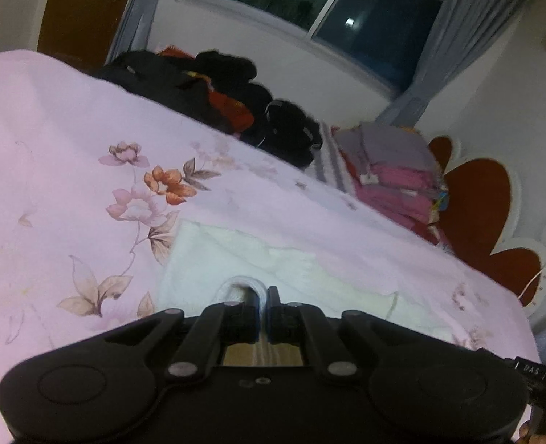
How far is the spot at (265, 104) from where the picture was taken? (Unit: centimetres) 108.9cm
What depth does the camera see the spot at (333, 113) at? (Unit: centimetres) 173.0cm
Could you estimate how far the spot at (269, 150) is from the camera? (Unit: centimetres) 100.1cm
Distance of the spot at (285, 443) from the lens? (Unit: centimetres) 3.8cm
